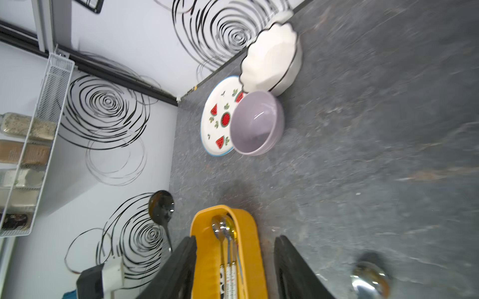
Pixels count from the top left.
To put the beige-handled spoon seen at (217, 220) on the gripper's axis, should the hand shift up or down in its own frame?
It's down.

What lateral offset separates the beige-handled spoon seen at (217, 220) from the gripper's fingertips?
My estimate is 4.4 centimetres to the left.

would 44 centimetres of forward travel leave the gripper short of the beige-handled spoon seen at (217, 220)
no

